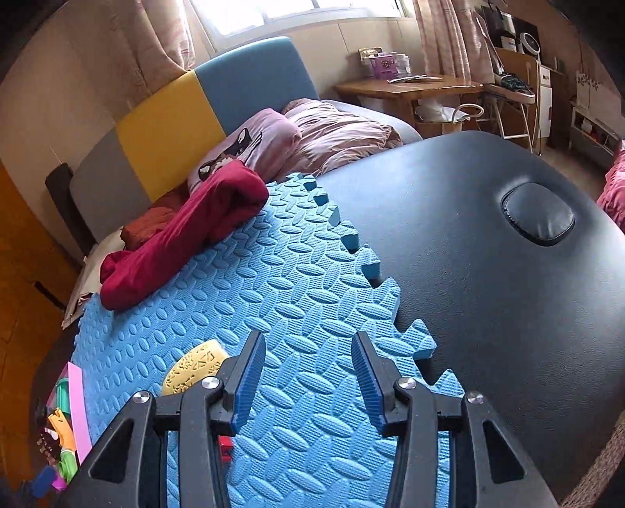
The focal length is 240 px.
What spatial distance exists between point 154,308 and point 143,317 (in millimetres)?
23

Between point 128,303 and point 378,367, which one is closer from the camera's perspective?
point 378,367

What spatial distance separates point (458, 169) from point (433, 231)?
15.7cm

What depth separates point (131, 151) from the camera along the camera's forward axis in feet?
2.088

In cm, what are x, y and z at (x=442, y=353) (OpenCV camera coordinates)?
(9.7, 5.7, 14.5)

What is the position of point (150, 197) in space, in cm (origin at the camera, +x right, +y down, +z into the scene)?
(-60.7, -29.1, 75.4)

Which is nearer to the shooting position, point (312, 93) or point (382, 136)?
point (382, 136)

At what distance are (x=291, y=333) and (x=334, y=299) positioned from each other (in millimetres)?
45

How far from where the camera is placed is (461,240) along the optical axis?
0.200m

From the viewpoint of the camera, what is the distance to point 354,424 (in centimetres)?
13.3

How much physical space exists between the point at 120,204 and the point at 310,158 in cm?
81.7

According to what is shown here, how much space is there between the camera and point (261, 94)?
662mm

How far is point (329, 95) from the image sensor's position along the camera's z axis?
0.932 m

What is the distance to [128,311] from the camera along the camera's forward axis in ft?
0.942

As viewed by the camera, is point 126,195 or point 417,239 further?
point 126,195

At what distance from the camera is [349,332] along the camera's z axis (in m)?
0.177

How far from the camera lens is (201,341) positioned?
214 mm

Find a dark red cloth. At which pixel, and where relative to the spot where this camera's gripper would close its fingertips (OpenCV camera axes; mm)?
[184, 233], offset (-155, -85, 140)
